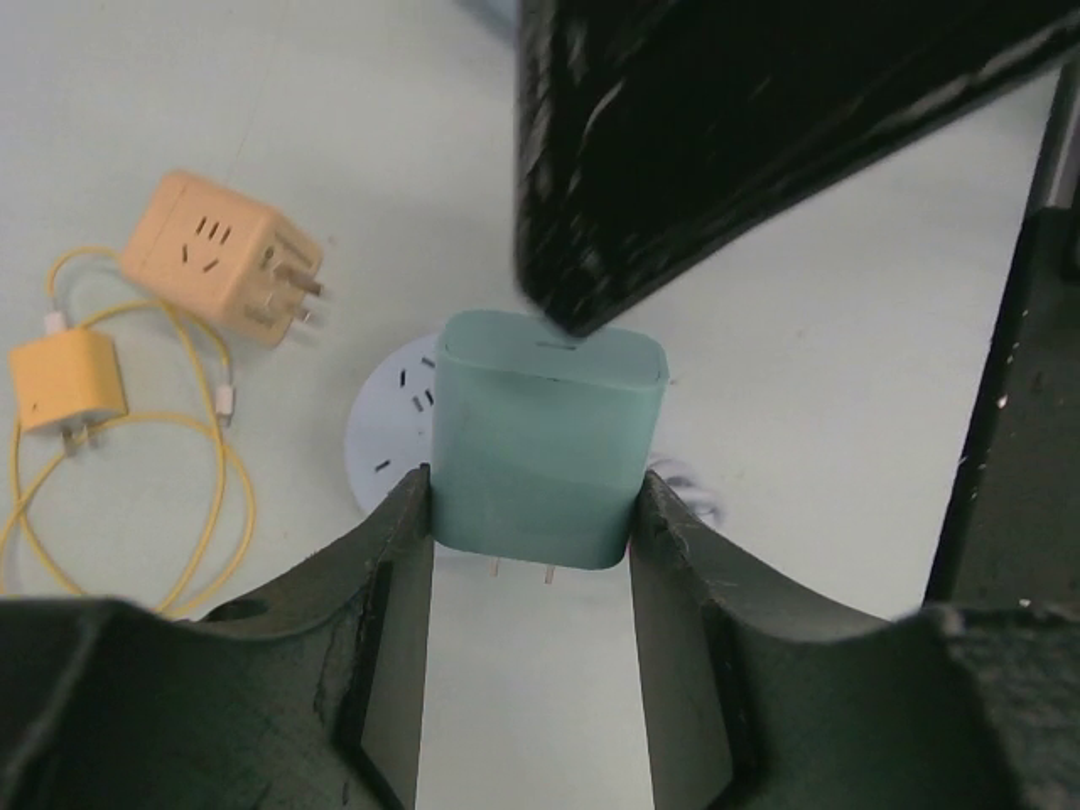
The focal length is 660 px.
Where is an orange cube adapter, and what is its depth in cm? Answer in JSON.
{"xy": [225, 255], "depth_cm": 28.1}
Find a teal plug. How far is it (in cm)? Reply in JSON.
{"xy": [545, 441], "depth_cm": 12.0}
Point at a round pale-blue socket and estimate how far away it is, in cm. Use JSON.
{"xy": [385, 434], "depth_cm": 29.3}
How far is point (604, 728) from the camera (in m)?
0.30
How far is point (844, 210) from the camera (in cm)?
32.2
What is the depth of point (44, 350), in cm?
31.4
